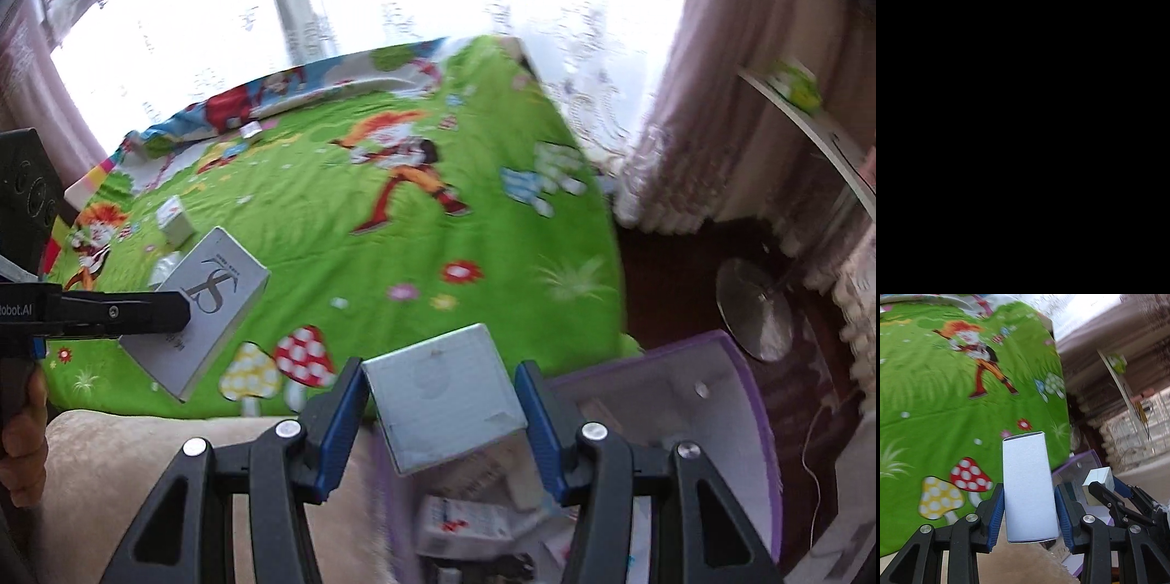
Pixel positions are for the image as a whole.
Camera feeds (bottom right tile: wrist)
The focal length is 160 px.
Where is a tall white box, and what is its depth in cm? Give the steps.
Position in the image: (1030, 474)
Edge pixels: (1004, 491), (1052, 485)
Span in the image = sqrt((1052 - 1004)**2 + (491 - 485)**2) = 48 px
Real span ~ 3.4 cm
Distance = focal length * real span / span in the image = 160 * 3.4 / 48 = 11.3 cm
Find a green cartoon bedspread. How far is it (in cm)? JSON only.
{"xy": [928, 383], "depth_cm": 20.7}
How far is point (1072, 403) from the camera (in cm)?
170.6
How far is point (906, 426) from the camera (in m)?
0.170
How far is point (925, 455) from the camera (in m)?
0.179
